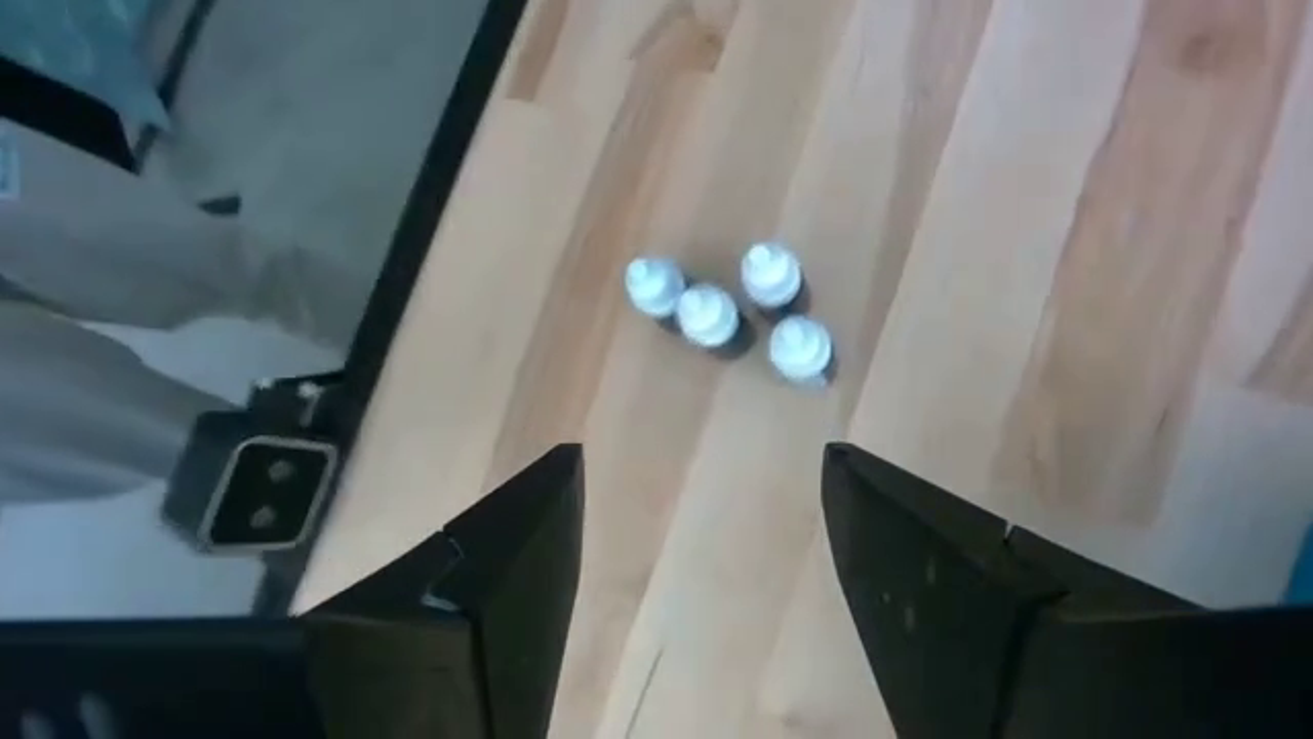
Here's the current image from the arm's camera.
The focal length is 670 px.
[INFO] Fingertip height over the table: 12 cm.
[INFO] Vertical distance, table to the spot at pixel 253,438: 5 cm.
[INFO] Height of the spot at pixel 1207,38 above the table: 0 cm.
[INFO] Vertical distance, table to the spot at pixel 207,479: 5 cm.
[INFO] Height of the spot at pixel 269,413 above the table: 4 cm.
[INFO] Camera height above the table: 23 cm.
